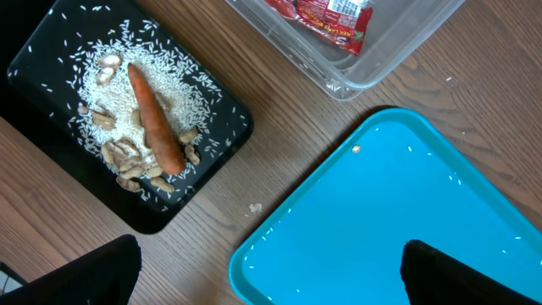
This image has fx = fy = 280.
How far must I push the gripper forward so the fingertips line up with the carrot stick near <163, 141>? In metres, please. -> Approx. 0.204 metres.
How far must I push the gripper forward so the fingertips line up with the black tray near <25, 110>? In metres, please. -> Approx. 0.237 metres.
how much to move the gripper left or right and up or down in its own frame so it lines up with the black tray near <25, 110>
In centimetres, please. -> Left 28.8 centimetres; down 2.3 centimetres.
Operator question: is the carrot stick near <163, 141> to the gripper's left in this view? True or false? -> True.
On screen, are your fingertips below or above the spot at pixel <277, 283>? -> Above.
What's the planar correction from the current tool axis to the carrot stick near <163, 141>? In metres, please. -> Left 0.119 metres; down 0.047 metres.
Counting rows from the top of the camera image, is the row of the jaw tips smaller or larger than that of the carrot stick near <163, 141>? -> Larger.
